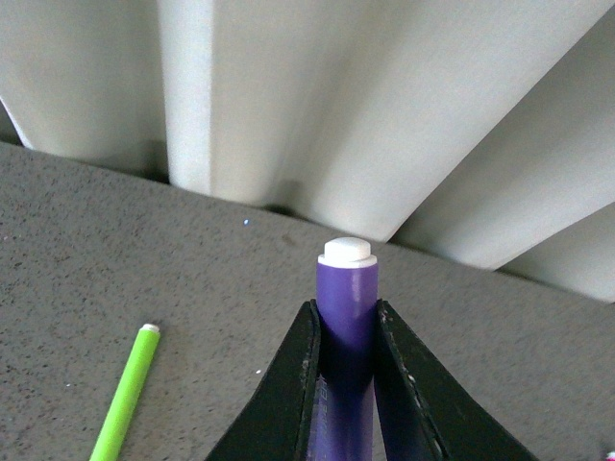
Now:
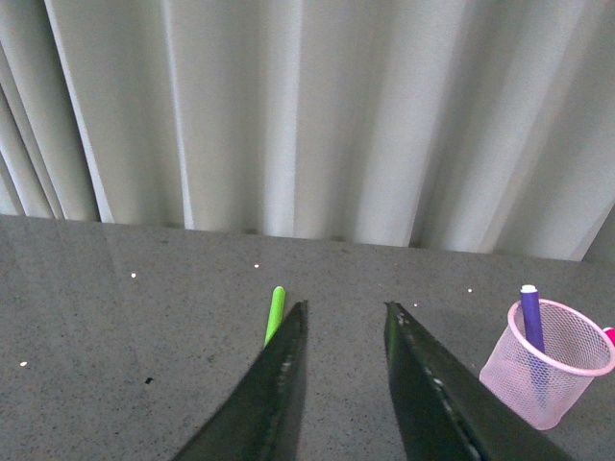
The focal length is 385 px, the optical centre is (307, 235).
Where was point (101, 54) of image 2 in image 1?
out of view
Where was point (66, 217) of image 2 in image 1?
out of view
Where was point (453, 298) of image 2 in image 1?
hidden
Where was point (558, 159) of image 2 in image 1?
[569, 242]
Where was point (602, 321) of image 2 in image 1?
out of view
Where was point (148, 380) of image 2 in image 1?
out of view
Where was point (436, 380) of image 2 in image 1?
on the gripper
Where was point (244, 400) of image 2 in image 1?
on the gripper
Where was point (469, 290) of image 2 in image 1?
hidden
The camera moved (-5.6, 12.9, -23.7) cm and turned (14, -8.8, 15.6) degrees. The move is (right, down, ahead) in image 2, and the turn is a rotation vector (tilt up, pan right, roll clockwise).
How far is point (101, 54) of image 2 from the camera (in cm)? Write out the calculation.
Same point in image 1: out of view, so can't triangulate
Depth by eye ≈ 47.2 cm
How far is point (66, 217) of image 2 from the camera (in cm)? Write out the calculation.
Same point in image 1: out of view, so can't triangulate
Depth by eye ≈ 60.7 cm
